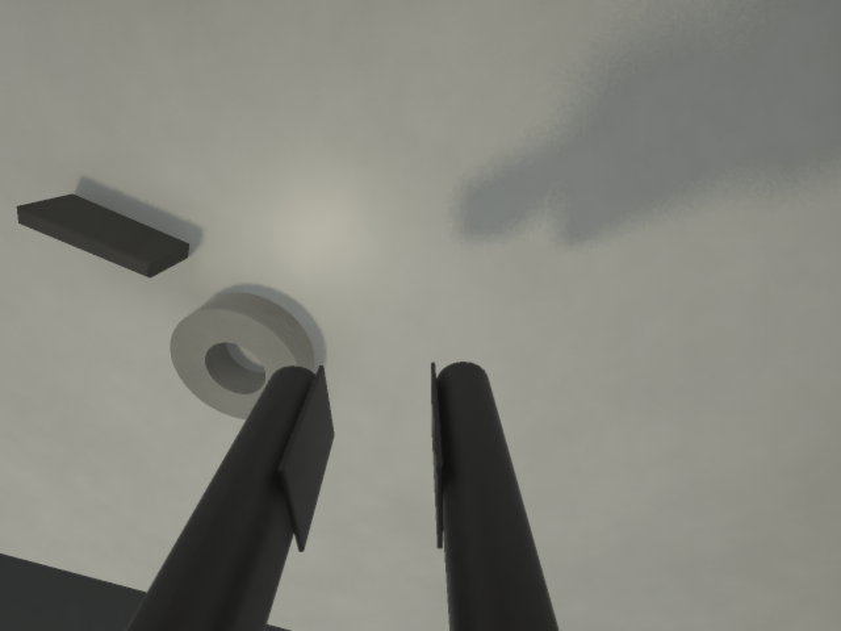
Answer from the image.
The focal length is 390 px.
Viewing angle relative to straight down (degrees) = 29
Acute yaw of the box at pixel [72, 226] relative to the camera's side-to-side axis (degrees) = 23
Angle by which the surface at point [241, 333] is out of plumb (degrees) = 90
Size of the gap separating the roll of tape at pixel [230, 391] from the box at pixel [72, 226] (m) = 0.02
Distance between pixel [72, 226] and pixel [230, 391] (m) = 0.10
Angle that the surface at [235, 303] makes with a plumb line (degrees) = 0
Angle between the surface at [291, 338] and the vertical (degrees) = 1
